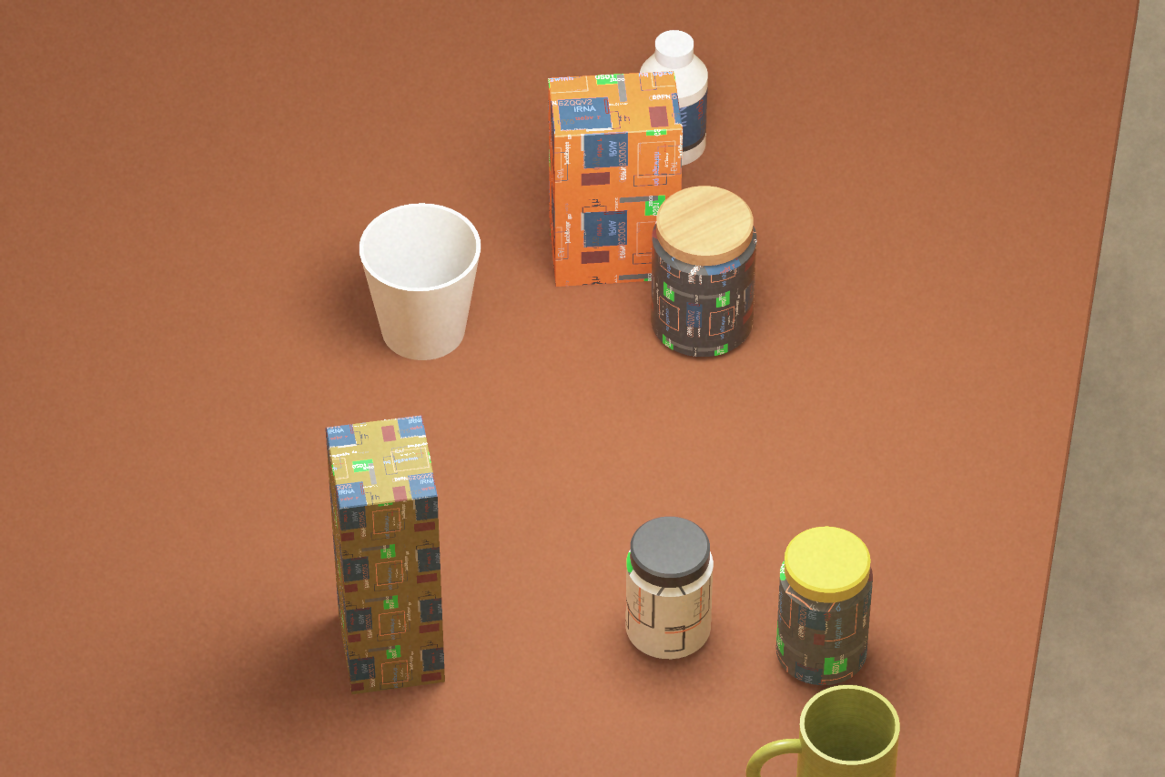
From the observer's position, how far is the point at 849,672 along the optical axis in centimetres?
299.4

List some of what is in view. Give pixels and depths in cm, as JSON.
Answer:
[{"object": "jar", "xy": [824, 606], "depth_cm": 293.3}]

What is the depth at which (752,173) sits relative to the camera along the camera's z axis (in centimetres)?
334.2

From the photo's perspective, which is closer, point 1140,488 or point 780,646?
point 780,646

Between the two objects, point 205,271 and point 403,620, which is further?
point 205,271

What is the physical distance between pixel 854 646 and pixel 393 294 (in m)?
0.45

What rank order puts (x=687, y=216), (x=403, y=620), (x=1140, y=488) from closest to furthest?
(x=403, y=620)
(x=687, y=216)
(x=1140, y=488)

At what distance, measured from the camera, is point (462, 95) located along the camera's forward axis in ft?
11.16

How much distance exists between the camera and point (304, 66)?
11.231 feet

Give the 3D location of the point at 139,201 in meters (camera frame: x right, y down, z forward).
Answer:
(-0.348, -0.147, 3.322)

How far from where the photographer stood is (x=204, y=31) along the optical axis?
3451mm

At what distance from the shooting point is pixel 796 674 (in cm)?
299.5

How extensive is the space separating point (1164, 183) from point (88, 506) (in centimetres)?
186.7

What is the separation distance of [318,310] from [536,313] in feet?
0.55

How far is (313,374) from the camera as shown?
3.20 metres

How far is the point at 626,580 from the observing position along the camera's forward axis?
298.8 centimetres

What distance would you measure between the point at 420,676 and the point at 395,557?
0.446 feet

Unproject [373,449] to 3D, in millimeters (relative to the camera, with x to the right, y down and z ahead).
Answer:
(-142, 41, 2879)
